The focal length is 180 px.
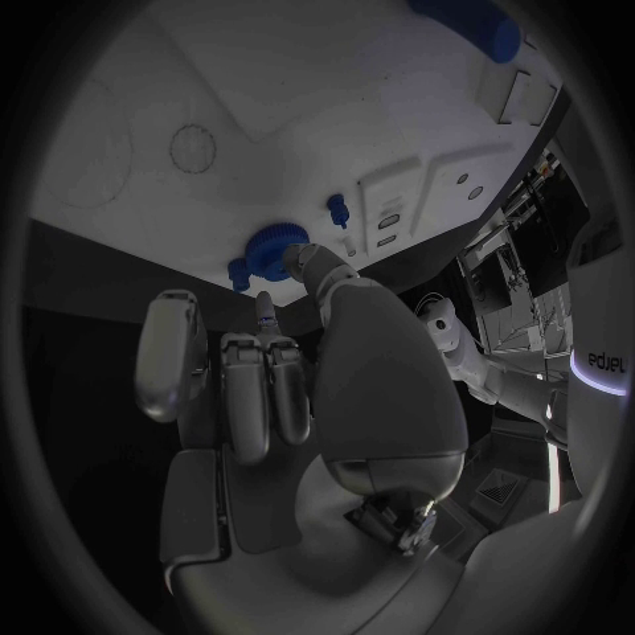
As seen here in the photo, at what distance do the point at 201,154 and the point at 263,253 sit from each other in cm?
7.9

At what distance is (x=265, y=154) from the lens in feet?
0.262

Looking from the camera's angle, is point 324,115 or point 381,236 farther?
point 381,236

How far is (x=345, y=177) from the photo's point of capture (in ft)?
0.369

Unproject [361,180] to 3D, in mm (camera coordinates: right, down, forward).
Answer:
(36, -81, 116)

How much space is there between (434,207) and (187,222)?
0.235 metres

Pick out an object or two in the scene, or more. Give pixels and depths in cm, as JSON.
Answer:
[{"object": "gear", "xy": [265, 255], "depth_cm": 14.0}]

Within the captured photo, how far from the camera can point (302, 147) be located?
0.083 m

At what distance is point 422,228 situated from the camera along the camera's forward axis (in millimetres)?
204

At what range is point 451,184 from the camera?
0.126 metres

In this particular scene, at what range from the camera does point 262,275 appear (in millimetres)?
158

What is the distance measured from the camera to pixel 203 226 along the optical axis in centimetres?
10.5

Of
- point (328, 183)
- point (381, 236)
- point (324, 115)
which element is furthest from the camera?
point (381, 236)

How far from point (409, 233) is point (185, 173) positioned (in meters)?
0.243

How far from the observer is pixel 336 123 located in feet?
0.244

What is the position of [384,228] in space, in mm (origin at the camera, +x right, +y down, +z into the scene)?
(75, -75, 172)

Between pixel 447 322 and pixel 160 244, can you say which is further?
pixel 447 322

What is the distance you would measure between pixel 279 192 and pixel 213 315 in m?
0.209
